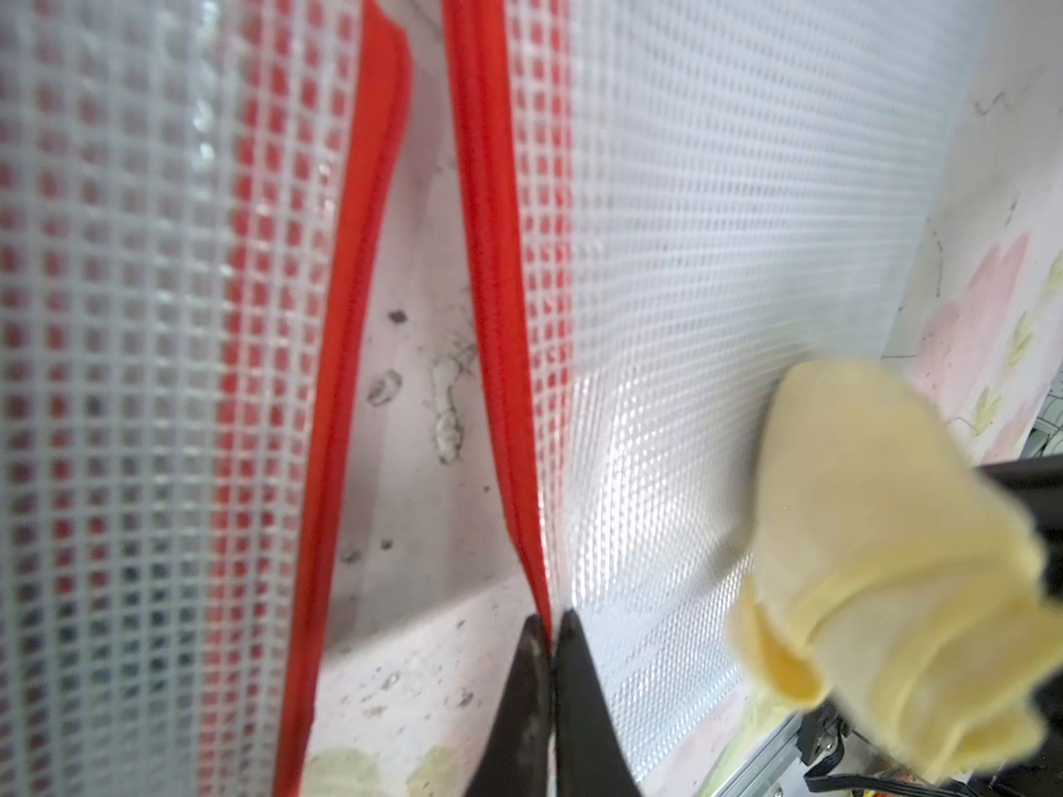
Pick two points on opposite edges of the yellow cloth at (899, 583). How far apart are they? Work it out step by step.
Actual span: about 6.1 cm
Edge pixels: (837, 701), (965, 459)
Span in the image = sqrt((965 - 837)^2 + (701 - 459)^2) = 274 px
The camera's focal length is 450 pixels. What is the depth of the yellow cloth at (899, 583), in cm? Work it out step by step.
Depth = focal length * actual span / span in the image = 450 * 6.1 / 274 = 10.0 cm
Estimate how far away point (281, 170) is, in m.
0.05
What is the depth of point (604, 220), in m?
0.08
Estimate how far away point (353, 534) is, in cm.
7.7
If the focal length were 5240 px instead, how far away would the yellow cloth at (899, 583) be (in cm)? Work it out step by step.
Depth = focal length * actual span / span in the image = 5240 * 6.1 / 274 = 116.7 cm
